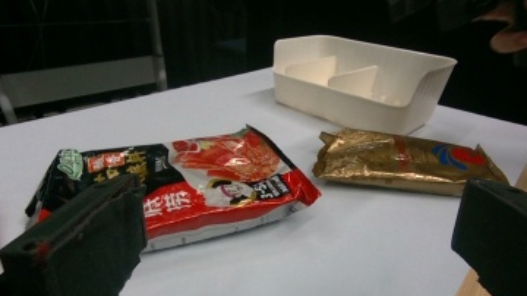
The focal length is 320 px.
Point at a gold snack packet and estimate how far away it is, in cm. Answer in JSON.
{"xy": [406, 157], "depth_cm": 32.1}
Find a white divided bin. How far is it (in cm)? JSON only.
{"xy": [362, 81], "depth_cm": 48.7}
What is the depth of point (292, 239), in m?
0.254
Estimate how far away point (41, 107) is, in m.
1.639
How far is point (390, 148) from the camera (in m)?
0.327
